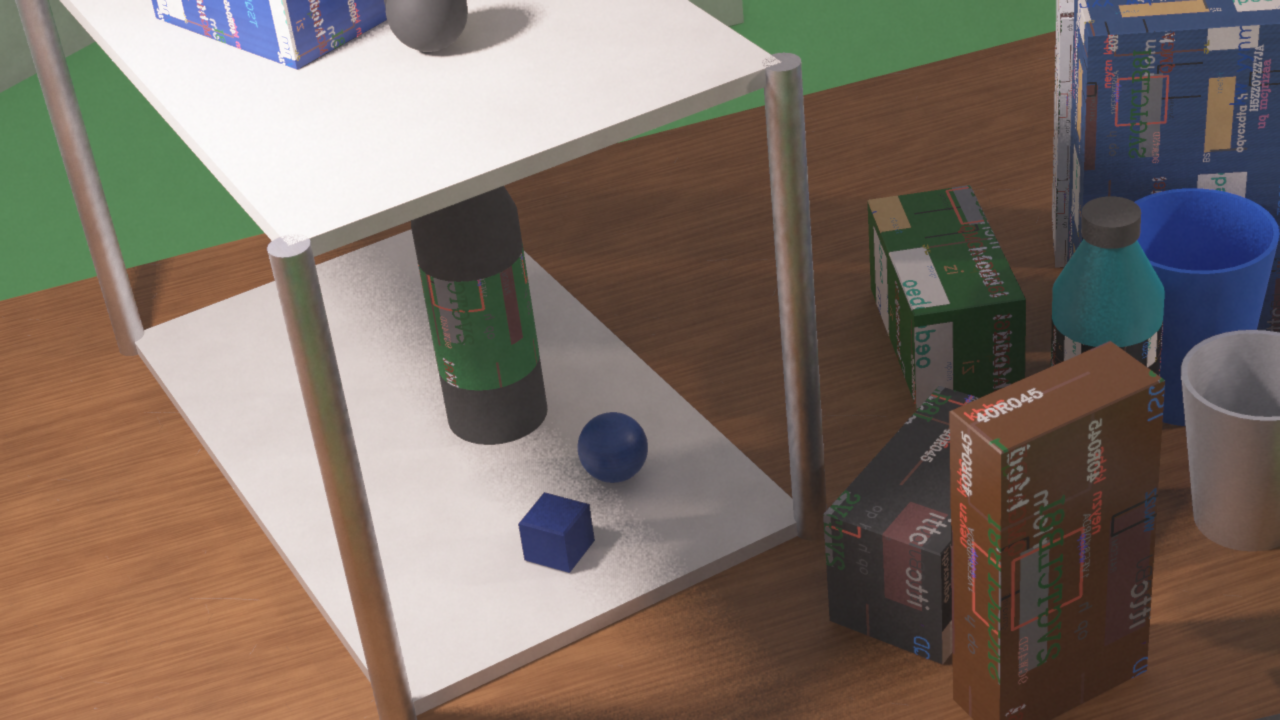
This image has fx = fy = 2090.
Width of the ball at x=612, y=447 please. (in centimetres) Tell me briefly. Around 3.9 cm, I'd say.
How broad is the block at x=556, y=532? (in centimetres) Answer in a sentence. It's about 4.3 cm across.
